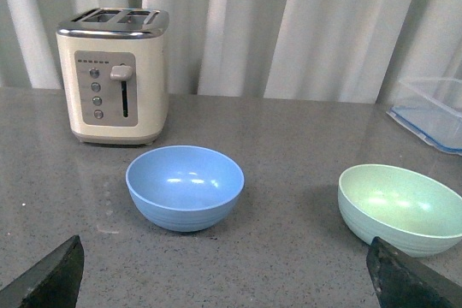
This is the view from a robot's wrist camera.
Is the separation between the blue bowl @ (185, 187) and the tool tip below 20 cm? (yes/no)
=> No.
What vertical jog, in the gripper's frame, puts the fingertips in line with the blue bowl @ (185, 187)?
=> 16.4 cm down.
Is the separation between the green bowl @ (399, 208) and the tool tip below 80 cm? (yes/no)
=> Yes.
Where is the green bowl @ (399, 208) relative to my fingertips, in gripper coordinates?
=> 24.6 cm right; 17.0 cm down; 26.0 cm forward.
